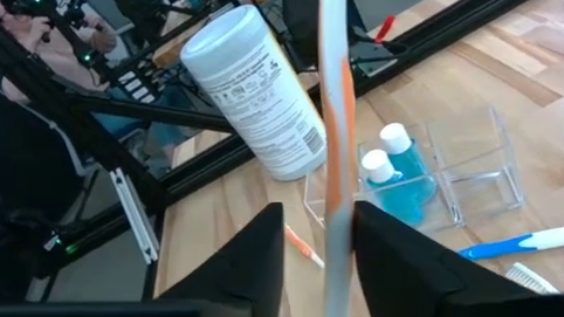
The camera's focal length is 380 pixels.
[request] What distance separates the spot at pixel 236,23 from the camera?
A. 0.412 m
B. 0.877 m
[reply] A
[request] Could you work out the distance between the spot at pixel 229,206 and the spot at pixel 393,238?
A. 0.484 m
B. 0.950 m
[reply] A
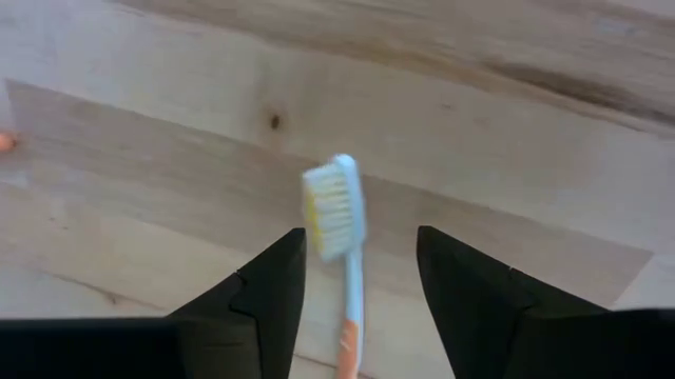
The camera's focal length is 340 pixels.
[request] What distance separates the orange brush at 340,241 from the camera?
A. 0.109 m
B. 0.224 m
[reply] A
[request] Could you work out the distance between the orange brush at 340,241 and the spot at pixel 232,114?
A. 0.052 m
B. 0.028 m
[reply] A
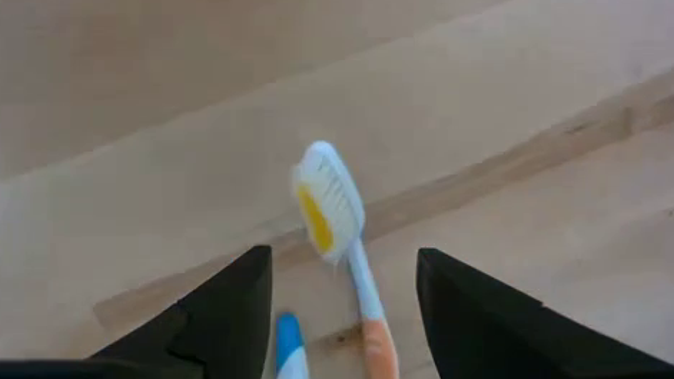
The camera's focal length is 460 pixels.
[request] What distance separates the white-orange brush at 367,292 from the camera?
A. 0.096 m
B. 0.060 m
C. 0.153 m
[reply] C
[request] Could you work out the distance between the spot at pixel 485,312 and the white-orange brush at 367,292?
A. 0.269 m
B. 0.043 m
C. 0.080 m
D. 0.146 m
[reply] C
